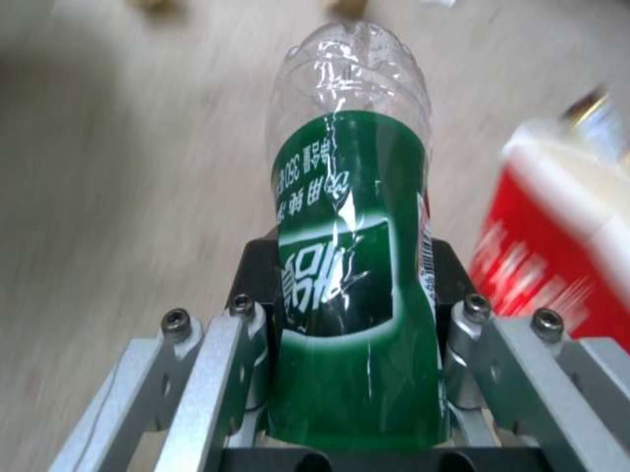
Query: please estimate depth for point (508, 399)
(in inches) Just the number.
Result: 2.8
Query: Compute the depth of point (398, 305) in camera coordinates. (in inches) Just the number.
Result: 3.2
Query: Estimate the real-world distance between point (508, 399) and point (395, 278). (in inches) Just the number.
Result: 1.3
Query: If I drew a straight line from point (403, 330) to point (447, 303), how long would it be, in inches? Just the number.
Result: 0.8
